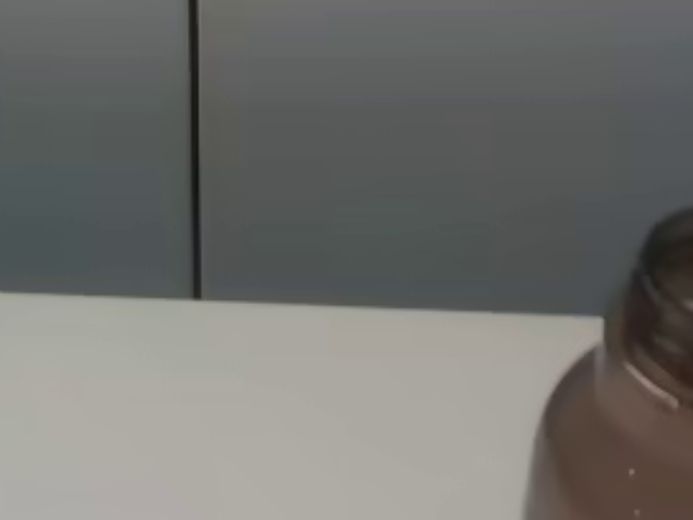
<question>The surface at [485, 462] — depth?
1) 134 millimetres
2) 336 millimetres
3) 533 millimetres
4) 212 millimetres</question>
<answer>3) 533 millimetres</answer>
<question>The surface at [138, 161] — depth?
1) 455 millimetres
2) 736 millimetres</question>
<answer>2) 736 millimetres</answer>
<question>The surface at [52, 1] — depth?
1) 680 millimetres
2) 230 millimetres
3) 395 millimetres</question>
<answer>1) 680 millimetres</answer>
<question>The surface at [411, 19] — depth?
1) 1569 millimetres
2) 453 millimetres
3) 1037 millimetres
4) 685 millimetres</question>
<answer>4) 685 millimetres</answer>
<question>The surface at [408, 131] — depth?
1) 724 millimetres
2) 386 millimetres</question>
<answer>1) 724 millimetres</answer>
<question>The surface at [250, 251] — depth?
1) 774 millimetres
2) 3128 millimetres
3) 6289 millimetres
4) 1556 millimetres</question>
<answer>1) 774 millimetres</answer>
